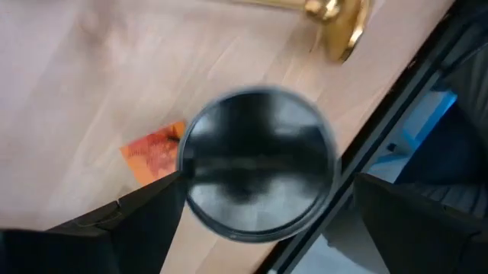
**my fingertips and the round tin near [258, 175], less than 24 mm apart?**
Yes.

